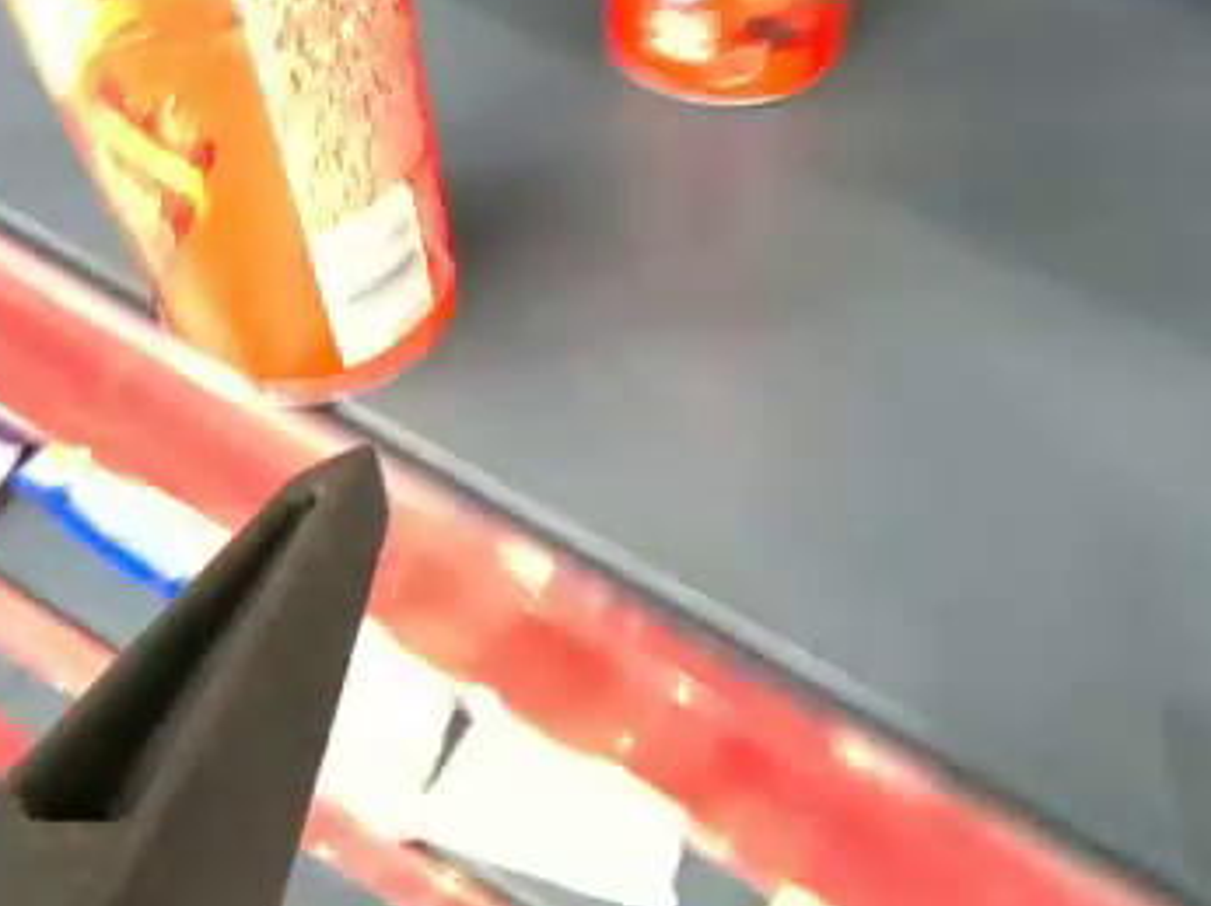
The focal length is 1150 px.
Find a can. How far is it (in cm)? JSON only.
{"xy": [211, 8], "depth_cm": 17.9}
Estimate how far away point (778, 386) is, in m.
0.271
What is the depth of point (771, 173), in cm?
31.4
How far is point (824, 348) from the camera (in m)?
0.281
